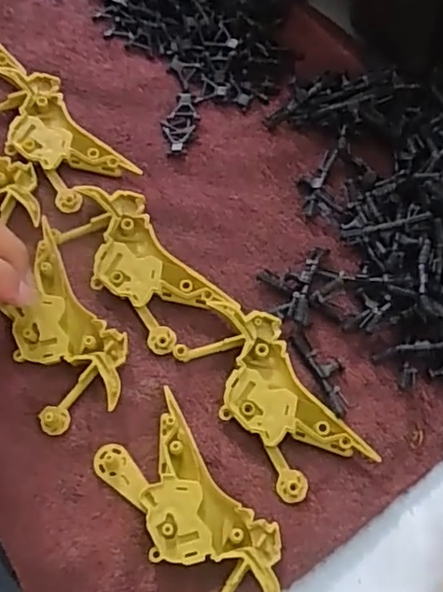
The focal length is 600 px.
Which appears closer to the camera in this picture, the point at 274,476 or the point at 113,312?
the point at 274,476

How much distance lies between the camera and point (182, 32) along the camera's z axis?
1.244 ft

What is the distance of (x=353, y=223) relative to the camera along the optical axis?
334 mm

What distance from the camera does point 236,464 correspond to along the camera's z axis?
0.290 metres

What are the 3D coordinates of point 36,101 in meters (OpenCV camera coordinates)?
(-0.111, -0.117, 0.360)

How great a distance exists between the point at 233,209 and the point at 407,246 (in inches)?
3.82

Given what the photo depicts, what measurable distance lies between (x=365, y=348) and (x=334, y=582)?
11.3 centimetres

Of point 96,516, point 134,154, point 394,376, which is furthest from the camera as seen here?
point 134,154

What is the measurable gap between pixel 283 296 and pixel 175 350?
2.61 inches

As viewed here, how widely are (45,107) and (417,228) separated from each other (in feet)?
0.743

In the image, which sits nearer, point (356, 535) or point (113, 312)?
point (356, 535)

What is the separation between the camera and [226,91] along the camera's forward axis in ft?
1.219

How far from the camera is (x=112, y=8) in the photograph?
39.2 centimetres

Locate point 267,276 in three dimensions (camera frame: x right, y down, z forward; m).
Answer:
(0.025, -0.010, 0.325)

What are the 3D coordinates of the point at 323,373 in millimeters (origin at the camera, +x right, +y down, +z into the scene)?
(51, 39, 305)

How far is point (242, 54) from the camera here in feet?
1.217

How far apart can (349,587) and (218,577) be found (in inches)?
2.42

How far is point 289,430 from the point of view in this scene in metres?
0.291

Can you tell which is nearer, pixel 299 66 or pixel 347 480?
pixel 347 480

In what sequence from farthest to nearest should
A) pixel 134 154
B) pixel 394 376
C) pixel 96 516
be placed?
pixel 134 154 → pixel 394 376 → pixel 96 516

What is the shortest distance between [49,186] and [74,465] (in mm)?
156

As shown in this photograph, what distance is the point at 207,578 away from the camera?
0.880ft

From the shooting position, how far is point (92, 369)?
0.297 meters
